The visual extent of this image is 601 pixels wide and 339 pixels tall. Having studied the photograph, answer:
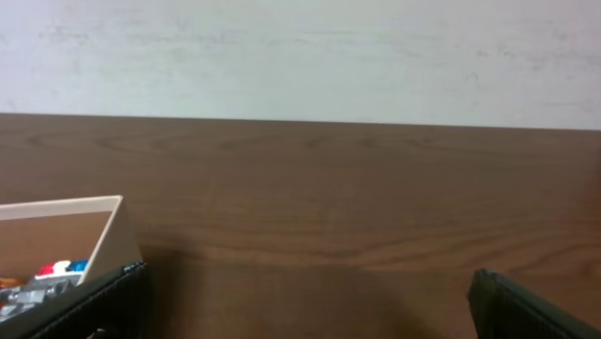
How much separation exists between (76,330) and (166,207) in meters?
0.353

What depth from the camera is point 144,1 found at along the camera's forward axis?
1.680 feet

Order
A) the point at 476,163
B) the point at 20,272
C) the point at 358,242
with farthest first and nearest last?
the point at 476,163
the point at 358,242
the point at 20,272

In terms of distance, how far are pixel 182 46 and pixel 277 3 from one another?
0.550ft

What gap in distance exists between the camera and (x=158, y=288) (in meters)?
0.303

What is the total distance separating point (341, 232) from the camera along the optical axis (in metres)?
0.364

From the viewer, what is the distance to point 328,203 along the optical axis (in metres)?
0.408

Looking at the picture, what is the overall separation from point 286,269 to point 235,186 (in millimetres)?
156

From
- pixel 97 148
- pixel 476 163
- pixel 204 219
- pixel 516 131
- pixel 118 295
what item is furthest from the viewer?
pixel 516 131

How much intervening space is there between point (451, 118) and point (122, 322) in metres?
0.598

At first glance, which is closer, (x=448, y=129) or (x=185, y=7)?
(x=185, y=7)

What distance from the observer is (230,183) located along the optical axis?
0.446 meters

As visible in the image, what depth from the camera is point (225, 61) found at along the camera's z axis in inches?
21.70

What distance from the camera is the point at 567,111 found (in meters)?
0.561

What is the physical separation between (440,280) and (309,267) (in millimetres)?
121

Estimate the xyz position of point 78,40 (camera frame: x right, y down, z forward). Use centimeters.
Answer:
(-35.8, -20.9, 54.8)

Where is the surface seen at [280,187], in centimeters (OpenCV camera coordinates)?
(-2.5, 2.3, 43.6)

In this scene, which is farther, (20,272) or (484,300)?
(20,272)

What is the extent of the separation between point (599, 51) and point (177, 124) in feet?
2.284

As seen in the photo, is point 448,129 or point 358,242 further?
point 448,129

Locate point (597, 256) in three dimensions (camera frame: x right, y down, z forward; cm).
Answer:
(29.9, 8.7, 33.1)

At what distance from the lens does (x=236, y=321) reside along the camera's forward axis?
275 mm

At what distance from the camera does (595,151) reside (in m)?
0.516
